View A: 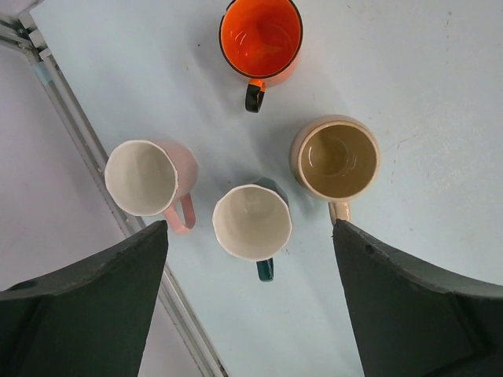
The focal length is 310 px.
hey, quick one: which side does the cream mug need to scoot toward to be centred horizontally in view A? left
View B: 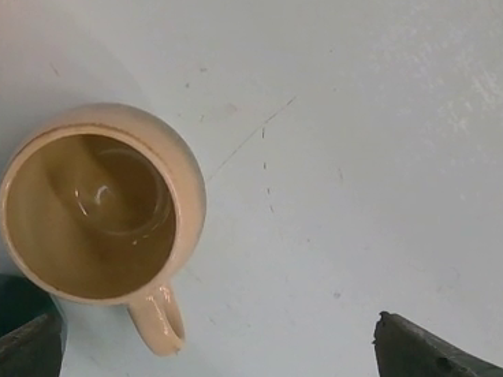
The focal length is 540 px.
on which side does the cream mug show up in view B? left
